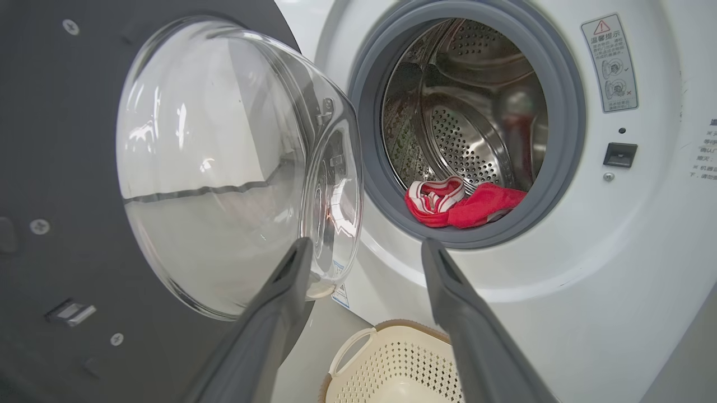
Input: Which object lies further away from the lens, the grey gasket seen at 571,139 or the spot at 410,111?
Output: That would be the spot at 410,111.
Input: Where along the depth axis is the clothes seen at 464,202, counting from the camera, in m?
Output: Roughly 0.461 meters from the viewpoint.
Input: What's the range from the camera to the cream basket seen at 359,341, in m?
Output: Roughly 0.492 meters.
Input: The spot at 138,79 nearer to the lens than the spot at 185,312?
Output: yes
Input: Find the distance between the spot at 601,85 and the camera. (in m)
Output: About 0.239 meters.
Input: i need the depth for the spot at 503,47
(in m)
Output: Around 0.573 meters.
